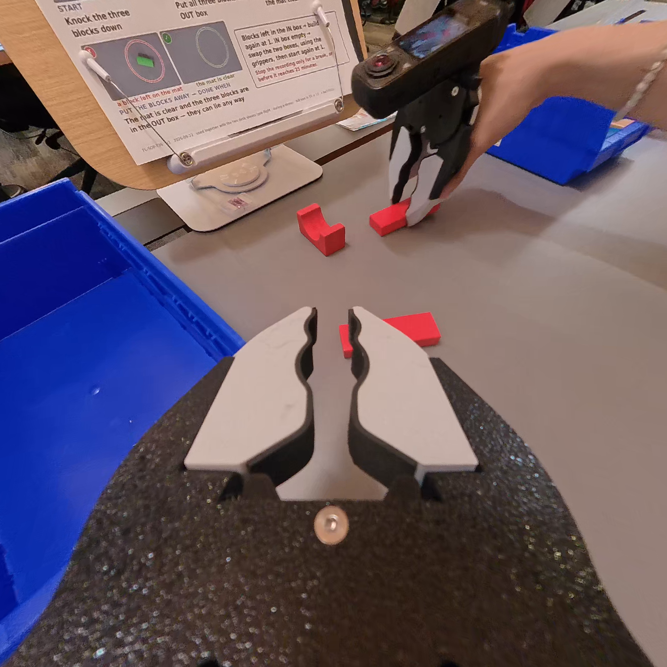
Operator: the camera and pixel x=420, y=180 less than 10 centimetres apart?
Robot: no
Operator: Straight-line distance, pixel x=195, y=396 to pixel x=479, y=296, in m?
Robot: 0.300 metres
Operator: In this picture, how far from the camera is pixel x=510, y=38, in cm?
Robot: 47.8 centimetres
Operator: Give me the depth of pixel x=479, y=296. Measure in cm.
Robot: 29.9 centimetres
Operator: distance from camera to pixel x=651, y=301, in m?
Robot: 0.285 metres
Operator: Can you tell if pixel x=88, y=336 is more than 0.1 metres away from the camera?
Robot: yes
